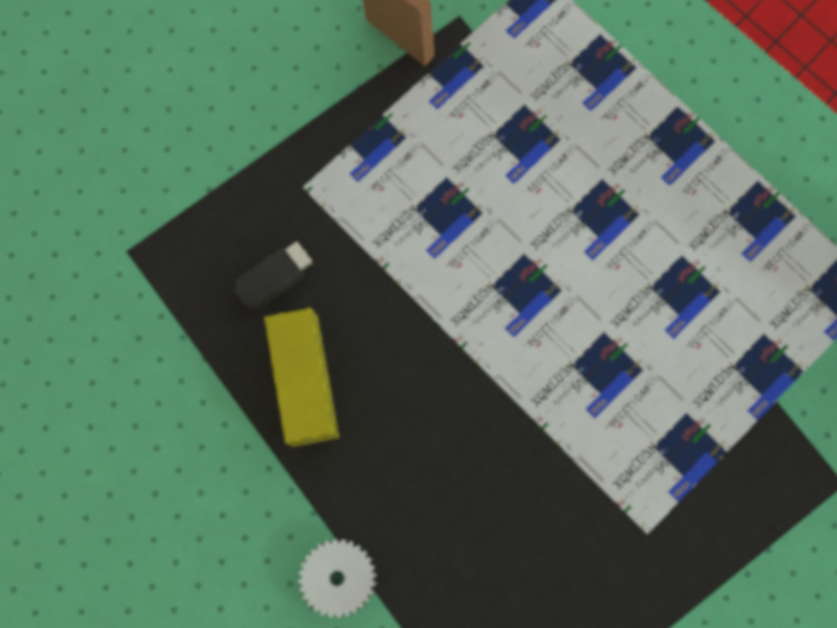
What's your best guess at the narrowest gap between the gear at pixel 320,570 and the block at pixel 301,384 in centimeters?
5.8cm
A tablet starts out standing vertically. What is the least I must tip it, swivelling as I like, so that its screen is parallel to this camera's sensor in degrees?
78°
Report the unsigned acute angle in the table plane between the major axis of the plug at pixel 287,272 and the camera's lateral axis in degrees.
37°
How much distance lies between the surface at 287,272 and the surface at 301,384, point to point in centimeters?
7.3cm
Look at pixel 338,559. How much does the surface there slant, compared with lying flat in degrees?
0°
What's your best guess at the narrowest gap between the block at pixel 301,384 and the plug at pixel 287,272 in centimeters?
1.2cm
